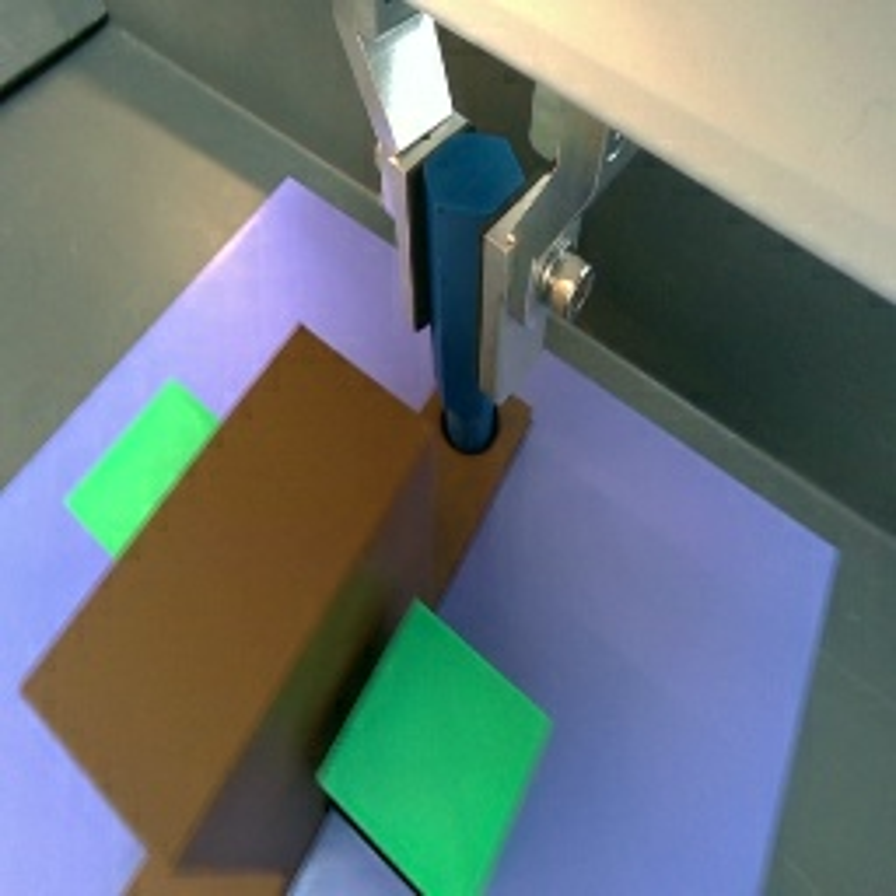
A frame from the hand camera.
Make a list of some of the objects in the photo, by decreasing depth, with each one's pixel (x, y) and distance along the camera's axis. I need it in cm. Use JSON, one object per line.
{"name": "brown block", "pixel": [467, 484], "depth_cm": 16.8}
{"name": "purple square board", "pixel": [663, 614], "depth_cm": 16.1}
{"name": "green block", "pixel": [127, 484], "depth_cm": 11.4}
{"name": "green block", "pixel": [435, 757], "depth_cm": 9.5}
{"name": "brown block", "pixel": [204, 684], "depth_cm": 7.6}

